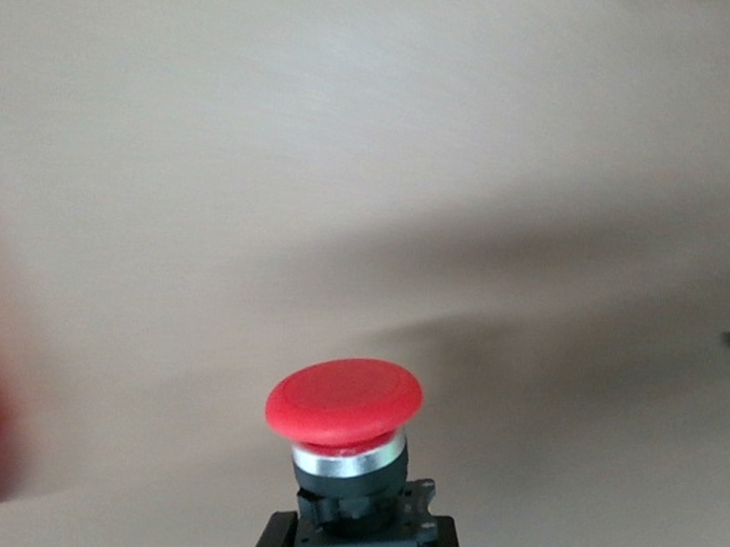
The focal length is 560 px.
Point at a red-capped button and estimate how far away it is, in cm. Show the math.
Location: (345, 402)
Edges: (280, 434), (406, 370)
Size in pixels = sqrt((406 - 280)^2 + (434 - 370)^2) = 141 px
Physical size: about 3.7 cm
Distance = focal length * physical size / size in pixels = 560 * 3.7 / 141 = 14.7 cm
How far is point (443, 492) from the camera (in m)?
0.267
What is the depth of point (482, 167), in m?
0.221
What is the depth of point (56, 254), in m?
0.243
